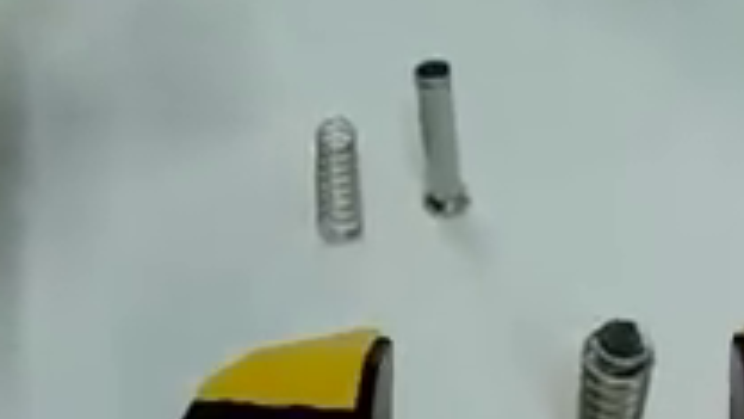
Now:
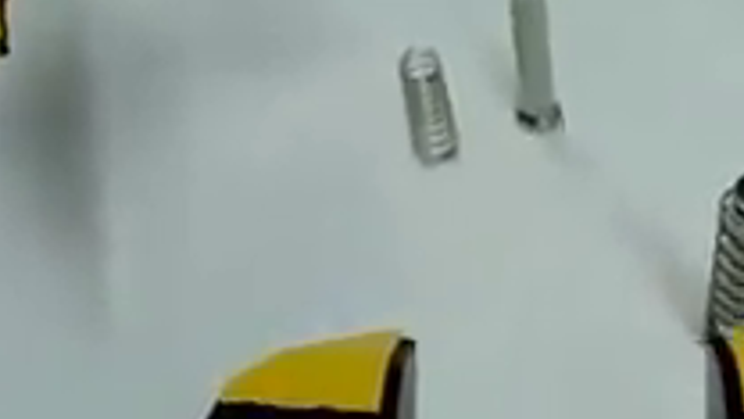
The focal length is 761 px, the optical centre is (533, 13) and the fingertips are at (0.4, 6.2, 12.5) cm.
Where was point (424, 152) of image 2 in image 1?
[330, 229]
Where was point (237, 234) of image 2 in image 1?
[145, 297]
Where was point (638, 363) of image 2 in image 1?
out of view
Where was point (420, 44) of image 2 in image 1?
[337, 114]
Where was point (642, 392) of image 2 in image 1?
out of view
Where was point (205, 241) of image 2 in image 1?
[114, 301]
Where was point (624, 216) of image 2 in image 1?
[522, 314]
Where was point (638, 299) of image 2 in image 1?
[529, 402]
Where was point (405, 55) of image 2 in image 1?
[323, 124]
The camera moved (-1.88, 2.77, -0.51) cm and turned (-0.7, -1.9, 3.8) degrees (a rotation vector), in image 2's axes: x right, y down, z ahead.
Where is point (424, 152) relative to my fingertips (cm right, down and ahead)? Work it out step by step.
Match in image 1: (330, 229)
Lens distortion: too large to triangulate
Depth ≈ 25.5 cm
Right of the camera = (x - centre x) * depth / focal length = (424 - 533) * 25.5 / 761 = -3.7 cm
Down from the camera = (y - centre y) * depth / focal length = (152 - 13) * 25.5 / 761 = 4.7 cm
Offset = (right, down, depth) - fingertips = (-3.7, 4.7, 25.5) - (0.4, 6.2, 12.5) = (-4.1, -1.5, 13.0) cm
Between the fingers? no
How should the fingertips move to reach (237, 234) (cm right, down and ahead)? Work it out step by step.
Match in image 1: (145, 297)
Lens distortion: too large to triangulate
Depth ≈ 22.7 cm
Right of the camera ≈ -9.6 cm
Down from the camera ≈ 7.2 cm
Offset = (right, down, depth) - fingertips = (-9.6, 7.2, 22.7) - (0.4, 6.2, 12.5) = (-10.0, 1.0, 10.2) cm
Between the fingers? no
